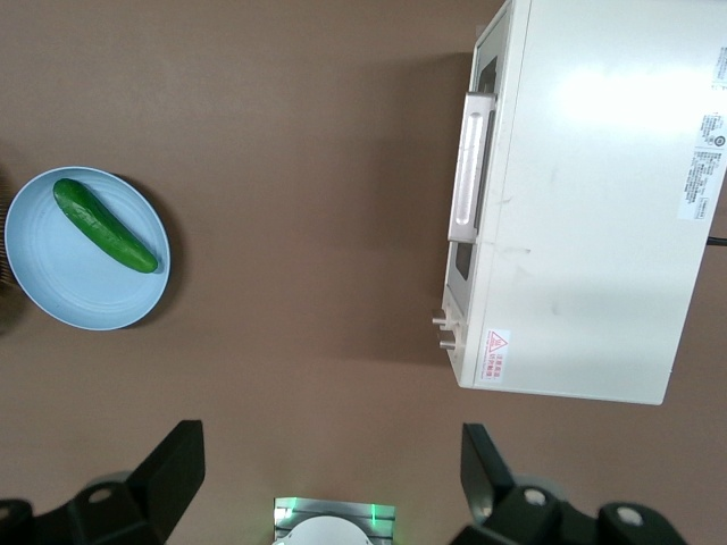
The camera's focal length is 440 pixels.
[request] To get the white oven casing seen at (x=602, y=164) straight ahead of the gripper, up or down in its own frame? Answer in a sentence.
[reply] For pointing at the white oven casing seen at (x=602, y=164), the required vertical shift in the gripper frame is up.
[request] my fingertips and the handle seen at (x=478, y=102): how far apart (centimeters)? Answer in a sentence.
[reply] The distance separating the handle seen at (x=478, y=102) from the fingertips is 32.2 centimeters.
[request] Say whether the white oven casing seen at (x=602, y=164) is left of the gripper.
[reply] no
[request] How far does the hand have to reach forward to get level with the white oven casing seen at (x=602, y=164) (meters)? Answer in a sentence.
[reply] The forward offset of the white oven casing seen at (x=602, y=164) from the gripper's fingertips along the approach axis is 0.237 meters.
